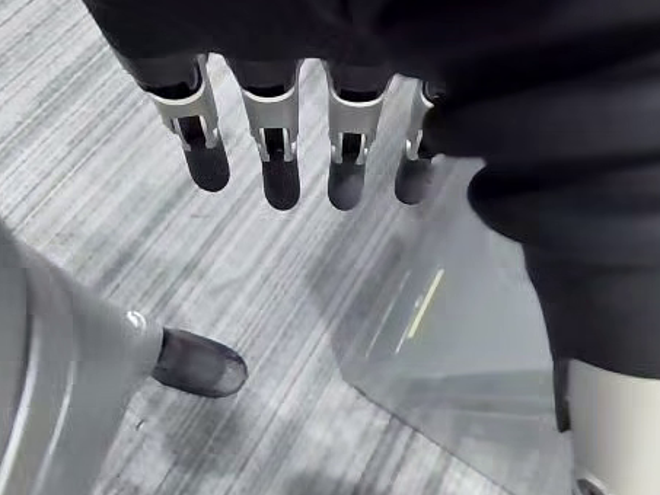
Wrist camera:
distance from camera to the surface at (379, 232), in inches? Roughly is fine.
25 inches
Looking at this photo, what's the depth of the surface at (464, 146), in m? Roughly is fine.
0.06 metres
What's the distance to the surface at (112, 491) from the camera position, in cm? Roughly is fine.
49 centimetres
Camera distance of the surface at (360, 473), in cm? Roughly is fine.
54 centimetres
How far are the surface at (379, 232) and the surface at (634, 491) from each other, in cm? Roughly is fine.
56 centimetres
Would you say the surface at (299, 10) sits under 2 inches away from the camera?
no
